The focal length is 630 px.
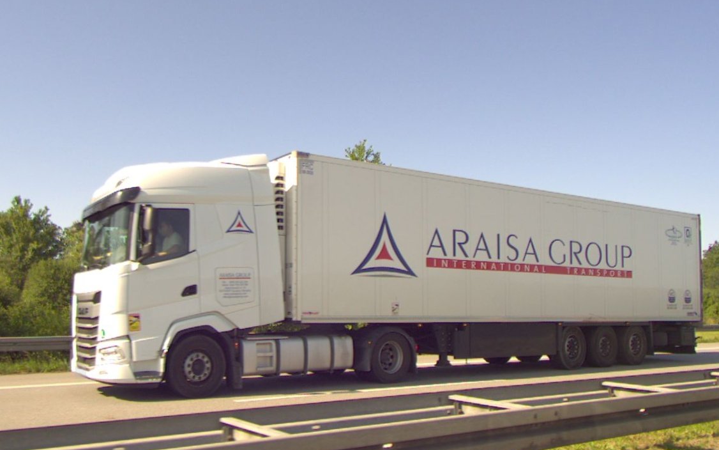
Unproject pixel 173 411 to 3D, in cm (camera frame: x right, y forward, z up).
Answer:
(-264, 853, -255)

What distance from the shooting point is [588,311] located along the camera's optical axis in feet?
52.6

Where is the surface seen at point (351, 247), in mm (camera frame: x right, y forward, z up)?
(-165, 11682, -403)

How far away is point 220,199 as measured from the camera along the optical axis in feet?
33.6

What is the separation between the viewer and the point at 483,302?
13.7 meters

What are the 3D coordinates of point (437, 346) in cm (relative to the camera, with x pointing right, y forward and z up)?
(156, 1307, -240)

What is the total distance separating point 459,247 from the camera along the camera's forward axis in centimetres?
1338

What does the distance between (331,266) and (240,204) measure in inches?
82.3

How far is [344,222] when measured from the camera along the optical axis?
11.9 metres

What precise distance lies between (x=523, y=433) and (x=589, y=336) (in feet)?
40.8

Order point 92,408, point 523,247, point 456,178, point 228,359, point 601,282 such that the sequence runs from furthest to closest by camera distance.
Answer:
point 601,282, point 523,247, point 456,178, point 228,359, point 92,408

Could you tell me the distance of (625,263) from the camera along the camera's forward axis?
17081 millimetres

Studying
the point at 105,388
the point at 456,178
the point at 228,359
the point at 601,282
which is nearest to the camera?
the point at 228,359

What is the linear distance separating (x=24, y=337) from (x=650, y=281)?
17.0 meters

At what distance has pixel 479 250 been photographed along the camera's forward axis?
45.2 feet

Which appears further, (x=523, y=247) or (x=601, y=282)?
(x=601, y=282)

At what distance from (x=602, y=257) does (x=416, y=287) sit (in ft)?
20.5

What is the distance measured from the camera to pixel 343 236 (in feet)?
38.7

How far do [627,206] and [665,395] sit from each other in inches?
496

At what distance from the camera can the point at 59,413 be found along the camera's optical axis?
836 cm

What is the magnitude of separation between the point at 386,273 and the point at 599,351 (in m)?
7.22

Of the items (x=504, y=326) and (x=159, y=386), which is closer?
(x=159, y=386)

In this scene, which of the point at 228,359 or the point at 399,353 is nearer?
the point at 228,359
